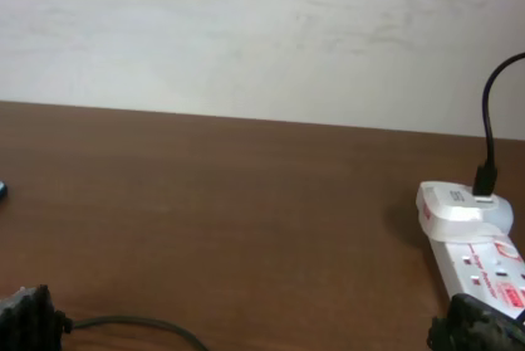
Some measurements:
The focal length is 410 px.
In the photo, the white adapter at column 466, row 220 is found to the right of the gripper.
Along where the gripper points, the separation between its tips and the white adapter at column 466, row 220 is 21.5 cm.
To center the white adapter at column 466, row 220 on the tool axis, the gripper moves 17.6 cm to the right and 11.4 cm down.
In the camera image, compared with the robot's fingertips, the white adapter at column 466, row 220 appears higher.
